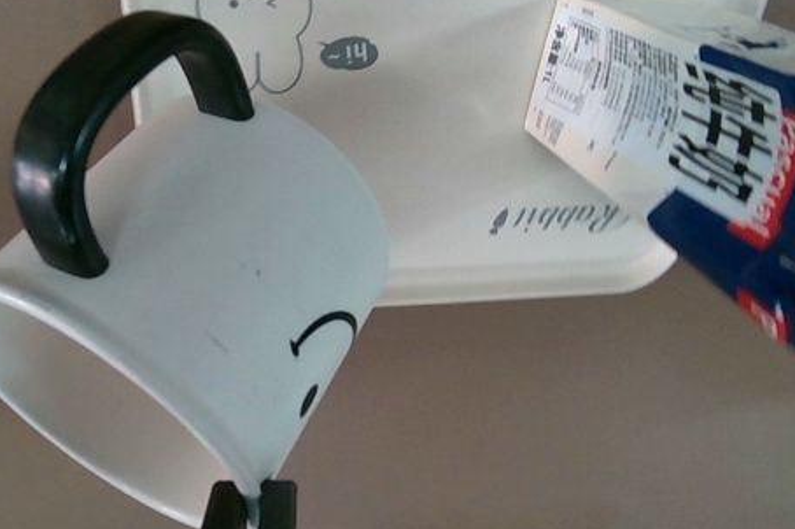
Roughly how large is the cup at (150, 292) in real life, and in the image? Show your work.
True size: about 10.9 cm
Edges: (59, 445), (264, 103)
Size in pixels = sqrt((264 - 59)^2 + (445 - 103)^2) = 399 px
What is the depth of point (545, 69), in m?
0.33
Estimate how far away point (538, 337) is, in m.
0.43
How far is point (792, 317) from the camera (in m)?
0.21
